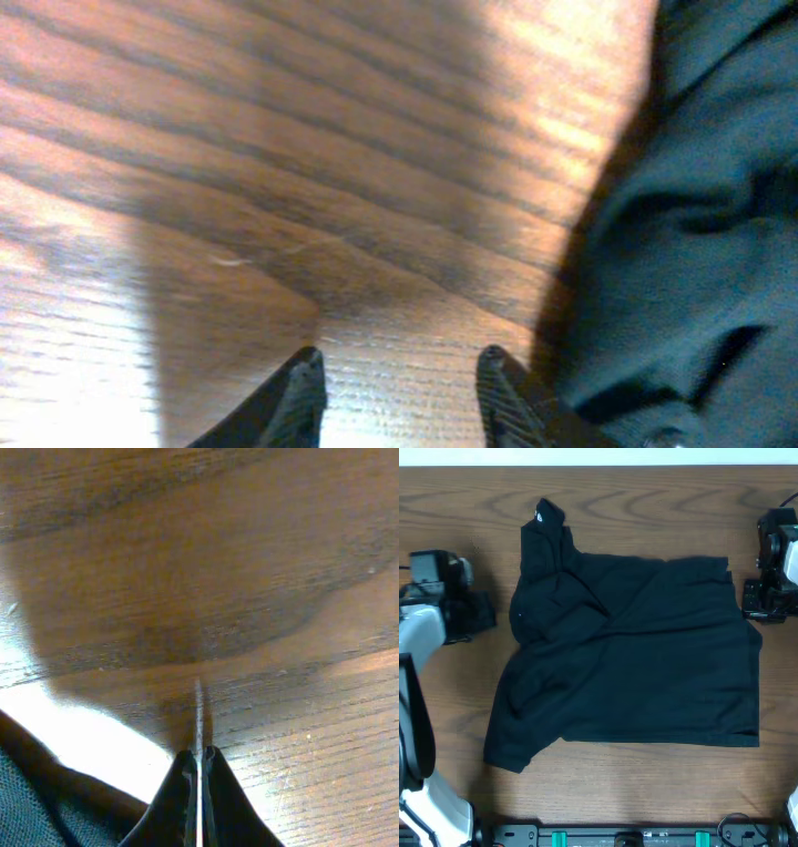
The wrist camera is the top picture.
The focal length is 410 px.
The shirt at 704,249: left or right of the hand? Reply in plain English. The side of the gripper that the shirt at 704,249 is on is the right.
